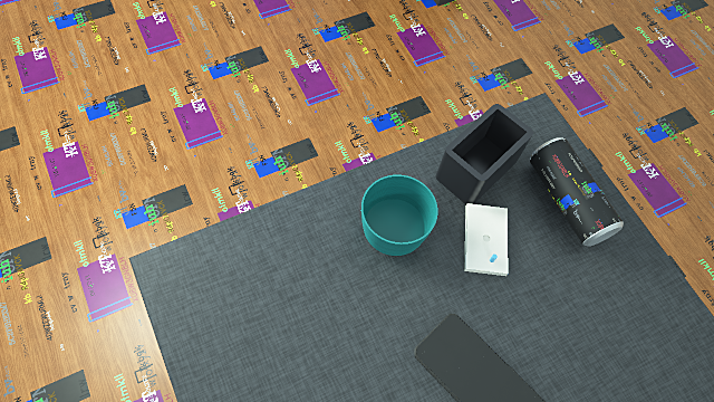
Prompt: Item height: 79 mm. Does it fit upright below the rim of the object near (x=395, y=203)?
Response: nope

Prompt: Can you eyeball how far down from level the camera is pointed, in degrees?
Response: 63 deg

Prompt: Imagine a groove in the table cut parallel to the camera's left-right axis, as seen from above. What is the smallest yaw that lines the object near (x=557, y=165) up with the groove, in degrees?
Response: 66 deg

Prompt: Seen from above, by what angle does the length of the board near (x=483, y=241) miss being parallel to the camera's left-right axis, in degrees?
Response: 84 deg

